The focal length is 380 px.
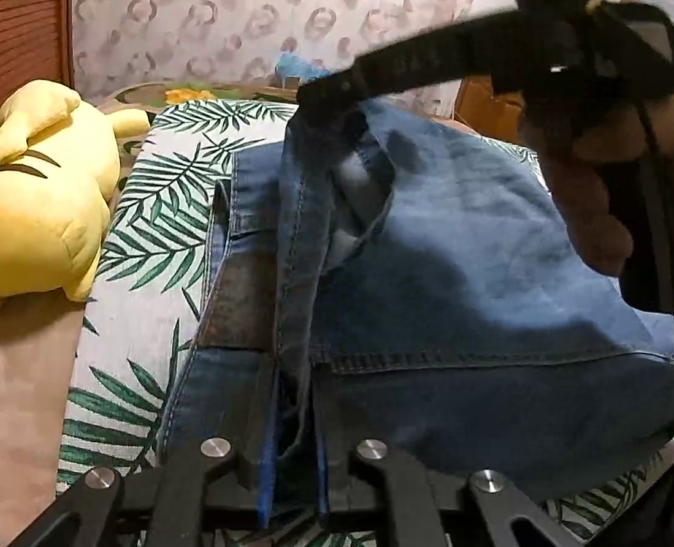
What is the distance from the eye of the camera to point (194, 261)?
0.616ft

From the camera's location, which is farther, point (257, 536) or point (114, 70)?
point (114, 70)

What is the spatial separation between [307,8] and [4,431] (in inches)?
78.41

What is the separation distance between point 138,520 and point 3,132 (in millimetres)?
484

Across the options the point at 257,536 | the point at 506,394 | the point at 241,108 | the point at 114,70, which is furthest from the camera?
the point at 114,70

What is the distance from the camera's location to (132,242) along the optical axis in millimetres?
186

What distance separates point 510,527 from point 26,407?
1.412 ft

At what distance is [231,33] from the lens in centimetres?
154.1

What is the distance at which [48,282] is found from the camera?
0.329 m

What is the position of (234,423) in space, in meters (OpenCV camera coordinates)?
(-0.024, 0.036, 0.084)

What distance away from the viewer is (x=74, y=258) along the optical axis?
34.2 cm

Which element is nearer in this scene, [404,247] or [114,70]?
[404,247]

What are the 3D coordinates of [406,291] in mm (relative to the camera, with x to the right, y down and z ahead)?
(31, 8, 168)

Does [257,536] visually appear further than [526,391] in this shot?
No

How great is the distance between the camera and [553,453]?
0.122 m

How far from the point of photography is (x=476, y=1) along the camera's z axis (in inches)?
64.07

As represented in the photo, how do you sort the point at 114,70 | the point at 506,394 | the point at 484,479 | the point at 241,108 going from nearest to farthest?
the point at 484,479
the point at 506,394
the point at 241,108
the point at 114,70

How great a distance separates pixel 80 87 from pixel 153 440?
6.852ft

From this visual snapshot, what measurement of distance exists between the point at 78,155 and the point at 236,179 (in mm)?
360

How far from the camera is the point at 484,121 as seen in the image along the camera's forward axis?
6.147 feet

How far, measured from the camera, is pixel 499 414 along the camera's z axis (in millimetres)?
129

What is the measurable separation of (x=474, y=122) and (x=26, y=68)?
2088 mm

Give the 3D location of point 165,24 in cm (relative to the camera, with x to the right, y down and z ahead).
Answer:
(-78.7, -121.8, 140.0)
